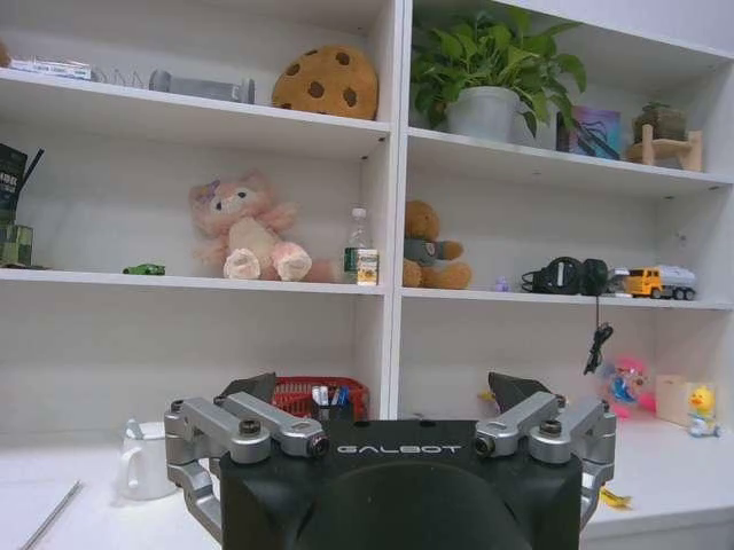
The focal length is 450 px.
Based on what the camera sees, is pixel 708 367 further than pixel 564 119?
Yes

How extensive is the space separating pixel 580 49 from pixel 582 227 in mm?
498

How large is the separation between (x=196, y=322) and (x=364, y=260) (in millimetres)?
429

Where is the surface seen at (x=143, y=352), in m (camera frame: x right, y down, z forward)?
(-0.500, 0.170, 1.028)

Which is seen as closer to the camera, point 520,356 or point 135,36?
point 135,36

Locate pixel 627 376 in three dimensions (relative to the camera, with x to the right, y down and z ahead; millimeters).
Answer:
(772, 285, 1291)

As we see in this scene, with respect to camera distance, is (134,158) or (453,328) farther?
(453,328)

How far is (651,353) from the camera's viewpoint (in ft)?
4.69

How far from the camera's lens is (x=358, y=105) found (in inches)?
40.29

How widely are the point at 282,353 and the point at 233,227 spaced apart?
333 mm

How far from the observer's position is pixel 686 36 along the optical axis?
1415 mm

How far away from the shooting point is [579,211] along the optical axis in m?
1.37

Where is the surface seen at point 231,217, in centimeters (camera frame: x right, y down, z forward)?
(-28.8, -13.6, 99.2)

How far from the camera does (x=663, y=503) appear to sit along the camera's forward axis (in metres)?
0.73

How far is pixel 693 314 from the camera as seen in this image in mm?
1314

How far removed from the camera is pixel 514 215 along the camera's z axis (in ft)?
4.28

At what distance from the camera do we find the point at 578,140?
117.2cm

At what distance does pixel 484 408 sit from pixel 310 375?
509 mm

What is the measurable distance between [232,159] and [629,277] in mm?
1114

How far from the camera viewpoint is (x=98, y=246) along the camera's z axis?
1008 millimetres

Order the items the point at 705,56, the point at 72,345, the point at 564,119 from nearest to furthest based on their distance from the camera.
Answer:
the point at 72,345 → the point at 564,119 → the point at 705,56

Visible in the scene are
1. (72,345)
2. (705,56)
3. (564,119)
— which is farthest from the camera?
(705,56)

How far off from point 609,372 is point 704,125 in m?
0.78
